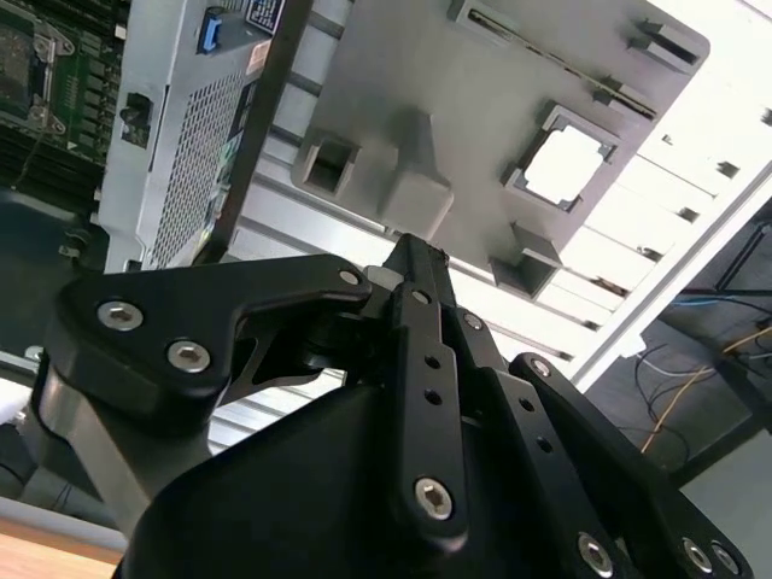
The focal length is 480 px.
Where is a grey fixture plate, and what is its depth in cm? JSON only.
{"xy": [403, 59], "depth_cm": 31.2}
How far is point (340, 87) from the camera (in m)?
0.32
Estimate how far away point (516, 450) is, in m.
0.08
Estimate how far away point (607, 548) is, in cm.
6.7
